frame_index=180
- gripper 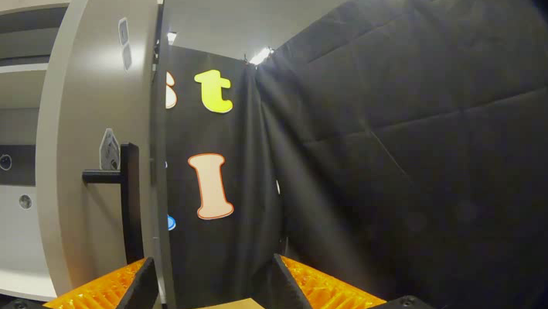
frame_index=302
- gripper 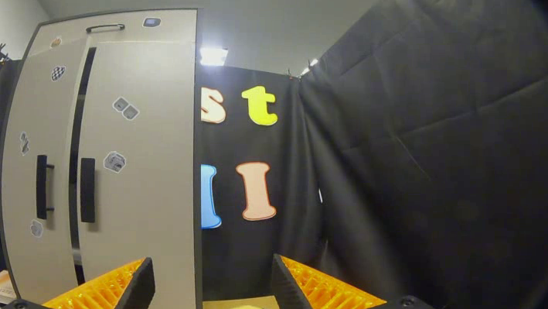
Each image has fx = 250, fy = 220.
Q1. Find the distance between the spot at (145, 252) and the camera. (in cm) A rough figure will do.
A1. The depth is 39 centimeters.

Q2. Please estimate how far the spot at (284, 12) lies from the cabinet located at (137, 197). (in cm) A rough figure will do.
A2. About 242 centimeters apart.

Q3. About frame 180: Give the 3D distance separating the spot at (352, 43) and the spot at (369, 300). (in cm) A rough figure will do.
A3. Estimated: 91 centimeters.

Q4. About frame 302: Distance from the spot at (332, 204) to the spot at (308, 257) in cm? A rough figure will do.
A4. roughly 30 centimeters

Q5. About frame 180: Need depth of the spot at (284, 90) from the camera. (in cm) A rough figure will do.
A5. The camera is 108 centimeters from the spot at (284, 90).

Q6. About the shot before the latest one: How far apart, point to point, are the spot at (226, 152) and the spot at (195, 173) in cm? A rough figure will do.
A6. They're about 18 centimeters apart.

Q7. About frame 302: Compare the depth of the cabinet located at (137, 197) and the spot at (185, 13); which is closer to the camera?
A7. Pretty sure it's the cabinet located at (137, 197).

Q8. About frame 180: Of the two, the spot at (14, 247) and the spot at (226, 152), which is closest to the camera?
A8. That would be the spot at (14, 247).

